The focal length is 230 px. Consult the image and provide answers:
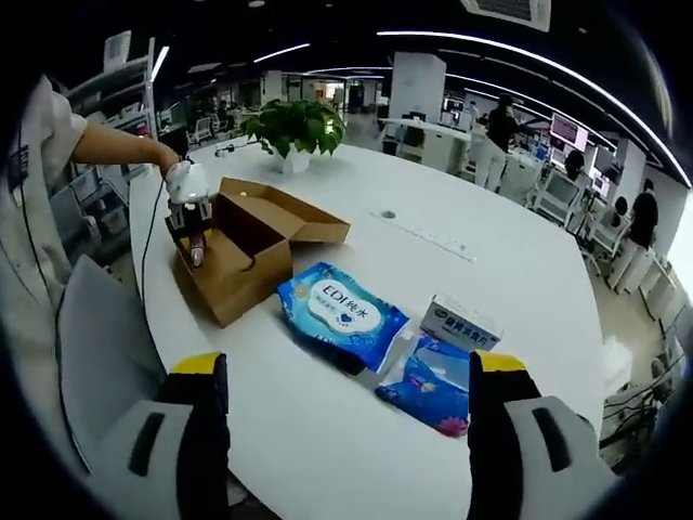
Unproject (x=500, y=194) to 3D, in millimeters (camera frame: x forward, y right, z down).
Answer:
(2307, 1904, -764)

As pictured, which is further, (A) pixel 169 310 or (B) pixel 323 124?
(B) pixel 323 124

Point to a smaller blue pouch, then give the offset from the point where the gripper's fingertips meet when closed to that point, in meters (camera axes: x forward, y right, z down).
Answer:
(433,379), offset (0.082, 0.082, 0.080)

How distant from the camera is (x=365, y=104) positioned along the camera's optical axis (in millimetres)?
5189

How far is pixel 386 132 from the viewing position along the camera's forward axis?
3.997 metres

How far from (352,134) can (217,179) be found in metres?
4.457

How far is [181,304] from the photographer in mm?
326

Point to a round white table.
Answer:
(520,260)

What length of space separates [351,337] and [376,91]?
645.6 cm

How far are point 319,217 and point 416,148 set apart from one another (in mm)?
4330

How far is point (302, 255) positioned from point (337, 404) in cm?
29.2

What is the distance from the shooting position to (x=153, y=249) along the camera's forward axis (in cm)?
43.7

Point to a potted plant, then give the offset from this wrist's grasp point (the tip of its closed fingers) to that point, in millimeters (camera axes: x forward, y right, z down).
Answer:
(295, 128), offset (544, -189, -486)

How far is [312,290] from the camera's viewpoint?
329mm

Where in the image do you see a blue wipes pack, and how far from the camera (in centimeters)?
[340,309], 30.6 centimeters

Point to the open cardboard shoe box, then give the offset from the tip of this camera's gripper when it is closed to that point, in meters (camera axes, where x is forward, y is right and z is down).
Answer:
(244, 255), offset (0.309, -0.224, -0.057)

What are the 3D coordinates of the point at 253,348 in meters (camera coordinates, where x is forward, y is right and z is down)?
(0.288, -0.134, 0.132)

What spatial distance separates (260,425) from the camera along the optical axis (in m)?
0.204

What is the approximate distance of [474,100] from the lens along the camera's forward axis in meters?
4.352

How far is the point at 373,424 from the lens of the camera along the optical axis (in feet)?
0.713

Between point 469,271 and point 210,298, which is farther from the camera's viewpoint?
point 469,271

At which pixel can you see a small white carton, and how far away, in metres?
(459, 323), 0.274 metres

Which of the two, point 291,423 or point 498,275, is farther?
point 498,275
